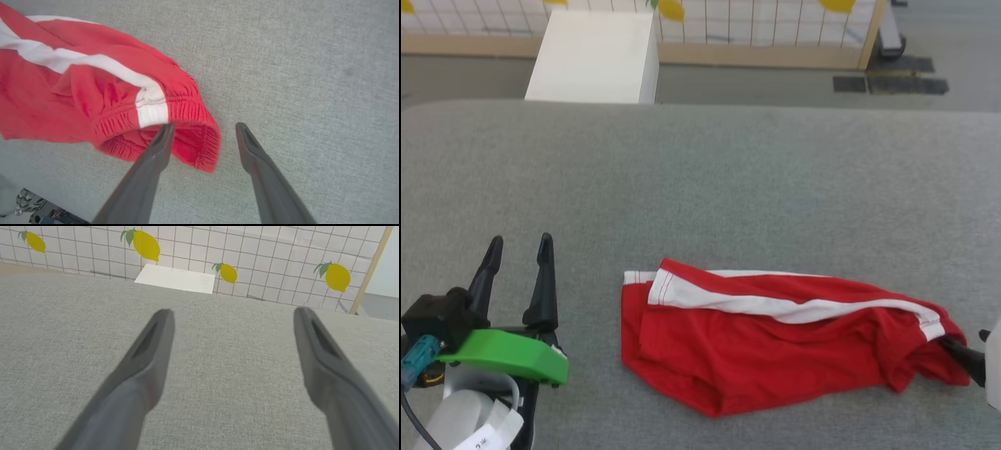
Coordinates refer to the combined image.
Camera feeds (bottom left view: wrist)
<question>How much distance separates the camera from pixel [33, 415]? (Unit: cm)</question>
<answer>approximately 24.3 cm</answer>
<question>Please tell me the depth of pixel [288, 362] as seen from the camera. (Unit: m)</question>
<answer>approximately 0.312 m</answer>
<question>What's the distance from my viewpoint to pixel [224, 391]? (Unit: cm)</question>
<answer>approximately 27.4 cm</answer>
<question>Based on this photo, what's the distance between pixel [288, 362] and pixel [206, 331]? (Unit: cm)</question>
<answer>approximately 9.5 cm</answer>
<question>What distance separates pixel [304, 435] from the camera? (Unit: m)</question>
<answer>approximately 0.246 m</answer>
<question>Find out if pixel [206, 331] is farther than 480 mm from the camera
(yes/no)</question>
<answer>no</answer>
